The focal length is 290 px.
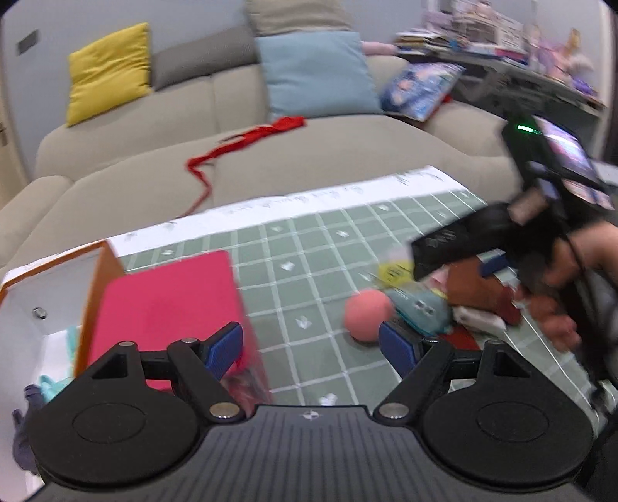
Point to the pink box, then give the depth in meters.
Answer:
[167,302], 0.185 meters

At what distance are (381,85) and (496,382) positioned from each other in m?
1.275

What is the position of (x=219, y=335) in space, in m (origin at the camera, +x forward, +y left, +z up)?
(0.113, 0.037, -0.032)

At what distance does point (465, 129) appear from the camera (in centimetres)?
76.8

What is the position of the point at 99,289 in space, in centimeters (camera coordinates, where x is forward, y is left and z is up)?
(21.8, 19.8, -3.0)

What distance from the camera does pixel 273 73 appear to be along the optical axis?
36.05 inches

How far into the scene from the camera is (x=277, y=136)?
0.791 m

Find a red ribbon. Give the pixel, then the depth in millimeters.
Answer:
[239, 143], 743 millimeters

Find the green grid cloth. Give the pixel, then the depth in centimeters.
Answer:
(309, 255), 39.6 centimeters

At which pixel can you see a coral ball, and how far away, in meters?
[369, 315], 0.262 meters

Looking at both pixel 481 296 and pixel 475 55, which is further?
pixel 475 55

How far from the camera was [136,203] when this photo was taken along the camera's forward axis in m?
0.601

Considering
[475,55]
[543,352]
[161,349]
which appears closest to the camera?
[161,349]

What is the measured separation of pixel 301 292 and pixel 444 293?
16.4cm

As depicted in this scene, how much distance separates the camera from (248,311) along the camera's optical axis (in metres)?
0.325

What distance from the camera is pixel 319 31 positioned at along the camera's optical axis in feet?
3.048

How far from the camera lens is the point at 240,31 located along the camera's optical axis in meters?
0.934

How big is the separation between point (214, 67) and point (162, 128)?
1.083 ft

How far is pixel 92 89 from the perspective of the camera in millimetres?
809

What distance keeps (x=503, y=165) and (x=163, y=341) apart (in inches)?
36.02

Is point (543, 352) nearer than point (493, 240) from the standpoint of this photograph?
No
